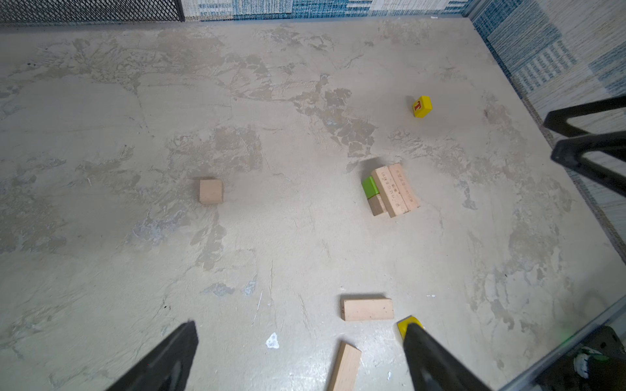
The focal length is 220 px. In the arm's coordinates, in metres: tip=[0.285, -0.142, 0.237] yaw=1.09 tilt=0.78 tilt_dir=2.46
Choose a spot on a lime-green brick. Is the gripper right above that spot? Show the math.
Lime-green brick: pixel (368, 183)
Spot straight below the gripper: (267, 277)
Gap right in the picture ~ 0.162 m
Gap up in the picture ~ 0.134 m
Picture right, in the arm's axes = (cos(yaw), sin(yaw)) = (cos(1.09), sin(1.09)) = (0.462, 0.887)
Picture up, in the arm's axes = (-sin(yaw), cos(yaw)) = (-0.887, 0.462)
Move = gap right * picture right + gap up * picture up = 0.162 * (0.462, 0.887) + 0.134 * (-0.887, 0.462) = (-0.044, 0.206) m
Target = tip + move = (0.285, -0.142) + (-0.044, 0.206) = (0.241, 0.064) m
Length of the move = sqrt((-0.044)**2 + 0.206**2) = 0.211 m
Lined up (within 0.02 m)? 0.211 >= 0.02, so no
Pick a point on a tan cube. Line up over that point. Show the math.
Tan cube: pixel (212, 192)
Spot straight below the gripper: (267, 277)
Gap right in the picture ~ -0.082 m
Gap up in the picture ~ 0.108 m
Picture right, in the arm's axes = (cos(yaw), sin(yaw)) = (cos(1.09), sin(1.09)) = (0.462, 0.887)
Picture up, in the arm's axes = (-sin(yaw), cos(yaw)) = (-0.887, 0.462)
Move = gap right * picture right + gap up * picture up = -0.082 * (0.462, 0.887) + 0.108 * (-0.887, 0.462) = (-0.134, -0.023) m
Target = tip + move = (0.285, -0.142) + (-0.134, -0.023) = (0.151, -0.165) m
Length of the move = sqrt((-0.134)**2 + (-0.023)**2) = 0.136 m
Lined up already (within 0.02 m)? 0.136 >= 0.02, so no
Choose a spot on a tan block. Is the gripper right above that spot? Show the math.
Tan block: pixel (396, 168)
Spot straight below the gripper: (267, 277)
Gap right in the picture ~ 0.201 m
Gap up in the picture ~ 0.152 m
Picture right, in the arm's axes = (cos(yaw), sin(yaw)) = (cos(1.09), sin(1.09)) = (0.462, 0.887)
Picture up, in the arm's axes = (-sin(yaw), cos(yaw)) = (-0.887, 0.462)
Move = gap right * picture right + gap up * picture up = 0.201 * (0.462, 0.887) + 0.152 * (-0.887, 0.462) = (-0.042, 0.249) m
Target = tip + move = (0.285, -0.142) + (-0.042, 0.249) = (0.243, 0.107) m
Length of the move = sqrt((-0.042)**2 + 0.249**2) = 0.253 m
Lined up (within 0.02 m)? 0.253 >= 0.02, so no
